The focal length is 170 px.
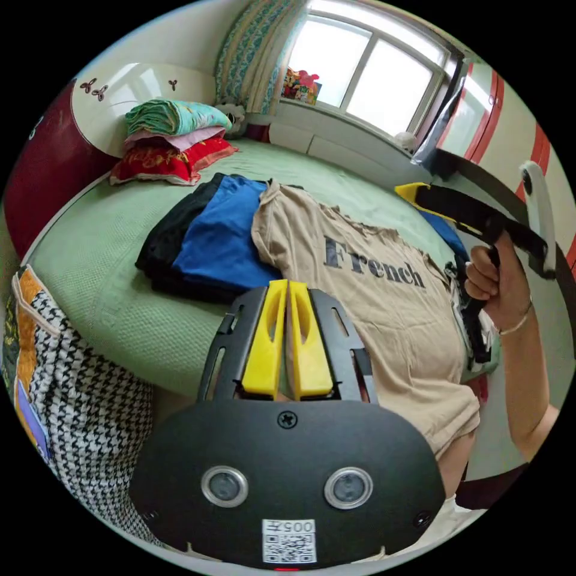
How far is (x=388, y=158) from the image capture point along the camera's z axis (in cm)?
121.4

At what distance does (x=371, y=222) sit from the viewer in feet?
2.140

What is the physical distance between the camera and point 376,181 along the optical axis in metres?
1.423

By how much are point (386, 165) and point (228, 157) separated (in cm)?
153.4

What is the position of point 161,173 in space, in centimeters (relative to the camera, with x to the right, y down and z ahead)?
(-49.3, -44.6, 42.4)

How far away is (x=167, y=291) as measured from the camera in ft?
0.832

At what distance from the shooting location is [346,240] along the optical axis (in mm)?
486

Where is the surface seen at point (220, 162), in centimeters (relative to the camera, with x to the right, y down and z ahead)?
(-36.3, -65.9, 66.8)

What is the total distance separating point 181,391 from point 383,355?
39.6 centimetres

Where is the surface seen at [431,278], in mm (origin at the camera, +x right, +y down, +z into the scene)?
(563, -55, 536)

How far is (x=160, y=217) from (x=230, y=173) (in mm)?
429

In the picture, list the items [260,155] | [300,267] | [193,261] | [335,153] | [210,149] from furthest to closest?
[335,153] → [260,155] → [210,149] → [300,267] → [193,261]

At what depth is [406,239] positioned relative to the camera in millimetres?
688

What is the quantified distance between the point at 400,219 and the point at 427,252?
1.023 feet

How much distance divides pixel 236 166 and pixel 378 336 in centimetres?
92.2

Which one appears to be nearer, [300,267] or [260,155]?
[300,267]

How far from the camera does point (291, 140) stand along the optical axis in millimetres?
1218

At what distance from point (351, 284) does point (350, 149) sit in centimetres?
165.6

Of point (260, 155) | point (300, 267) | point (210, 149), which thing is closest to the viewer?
point (300, 267)

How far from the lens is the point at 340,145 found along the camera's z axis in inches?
47.99

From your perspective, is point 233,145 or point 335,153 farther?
point 335,153

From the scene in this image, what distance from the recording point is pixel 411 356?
1.057ft

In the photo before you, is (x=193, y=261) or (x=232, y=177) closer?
(x=193, y=261)
